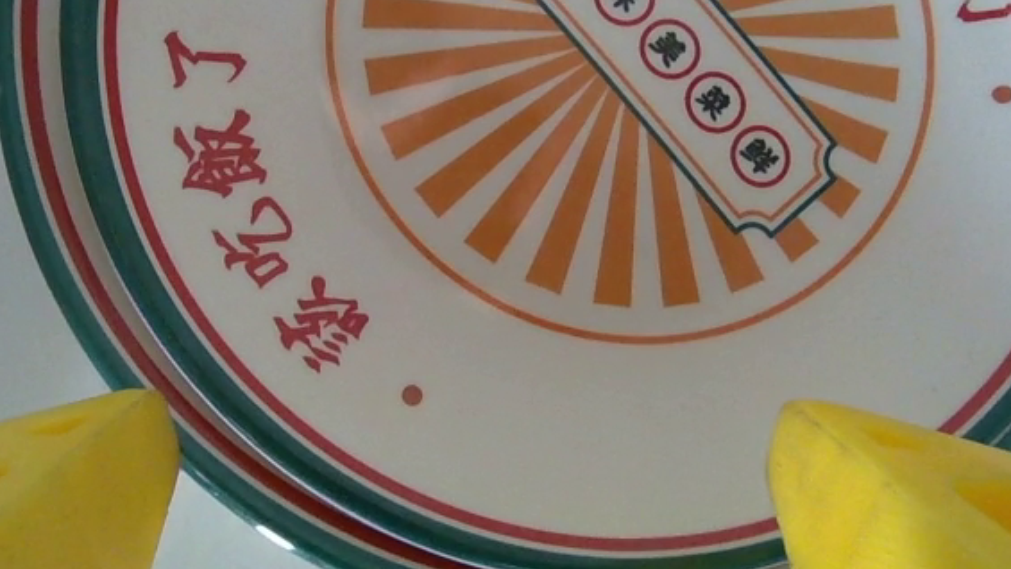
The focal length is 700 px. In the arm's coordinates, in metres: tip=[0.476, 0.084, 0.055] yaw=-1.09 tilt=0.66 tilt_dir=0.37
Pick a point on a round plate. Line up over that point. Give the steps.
Round plate: pixel (498, 204)
Spot straight below the gripper: (465, 416)
Gap right in the picture: about 0.005 m
Gap up in the picture: about 0.035 m
Picture right, in the arm's axes = (cos(yaw), sin(yaw)) = (cos(-1.09), sin(-1.09)) = (0.462, -0.887)
Picture up, in the arm's axes = (-sin(yaw), cos(yaw)) = (0.887, 0.462)
Move = gap right * picture right + gap up * picture up = 0.005 * (0.462, -0.887) + 0.035 * (0.887, 0.462) = (0.033, 0.012) m
Target = tip + move = (0.476, 0.084) + (0.033, 0.012) = (0.509, 0.096) m
Distance to move = sqrt(0.033^2 + 0.012^2) = 0.035 m
Lined up already (within 0.02 m)? 0.035 >= 0.02, so no
